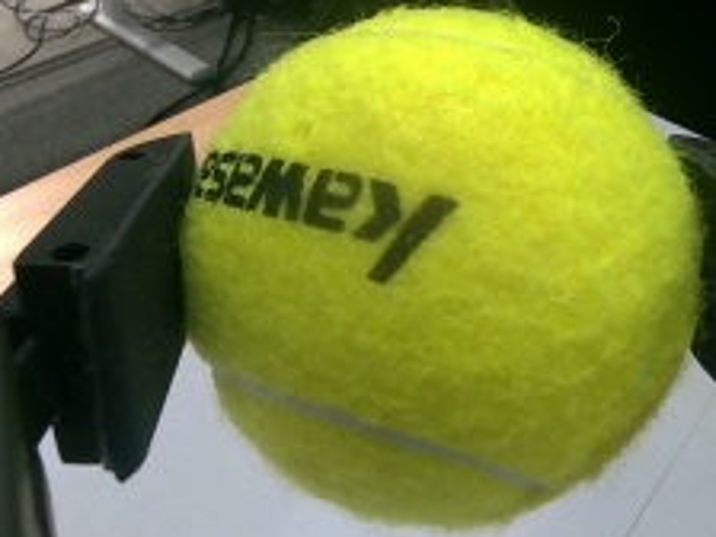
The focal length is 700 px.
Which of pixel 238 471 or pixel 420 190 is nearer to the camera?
pixel 420 190

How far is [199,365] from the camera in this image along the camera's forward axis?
13.29 inches

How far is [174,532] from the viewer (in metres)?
0.281

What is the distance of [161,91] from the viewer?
172.5 centimetres

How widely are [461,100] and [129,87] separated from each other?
5.935 feet

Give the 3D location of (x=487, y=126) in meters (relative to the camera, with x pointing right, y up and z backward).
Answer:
(0.015, 0.016, -0.077)

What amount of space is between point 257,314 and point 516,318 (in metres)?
0.032

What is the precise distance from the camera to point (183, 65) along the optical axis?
1763 mm

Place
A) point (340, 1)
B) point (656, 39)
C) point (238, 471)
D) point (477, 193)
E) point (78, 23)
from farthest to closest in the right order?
point (78, 23)
point (340, 1)
point (656, 39)
point (238, 471)
point (477, 193)

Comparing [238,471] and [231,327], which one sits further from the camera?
[238,471]

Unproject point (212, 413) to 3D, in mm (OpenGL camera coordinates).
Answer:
(-66, -66, -320)

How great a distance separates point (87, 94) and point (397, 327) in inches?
71.20

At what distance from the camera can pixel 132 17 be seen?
1913 millimetres

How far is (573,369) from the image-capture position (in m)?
0.077

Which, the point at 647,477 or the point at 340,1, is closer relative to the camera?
the point at 647,477

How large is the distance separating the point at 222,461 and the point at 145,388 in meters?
0.228

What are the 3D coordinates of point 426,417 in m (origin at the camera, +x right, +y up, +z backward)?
(0.008, -0.017, -0.080)

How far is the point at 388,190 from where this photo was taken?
3.05 inches

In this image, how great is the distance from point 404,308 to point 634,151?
0.034 m

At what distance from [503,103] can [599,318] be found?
2.6cm

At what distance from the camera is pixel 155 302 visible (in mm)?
92

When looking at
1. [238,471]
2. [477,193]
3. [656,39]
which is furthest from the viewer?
[656,39]

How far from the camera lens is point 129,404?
0.084 metres
